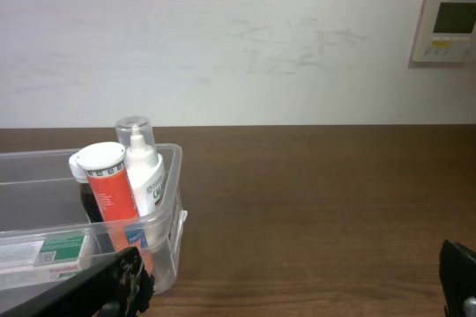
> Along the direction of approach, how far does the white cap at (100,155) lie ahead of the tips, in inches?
4.9 in
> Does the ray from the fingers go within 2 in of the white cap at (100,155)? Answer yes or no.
no
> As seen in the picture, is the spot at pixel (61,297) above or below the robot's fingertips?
below
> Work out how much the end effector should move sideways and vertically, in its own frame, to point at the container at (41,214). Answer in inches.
left by 10.9 in, down by 5.0 in
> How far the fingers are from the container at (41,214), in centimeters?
36.4 cm
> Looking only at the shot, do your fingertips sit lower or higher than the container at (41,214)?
lower
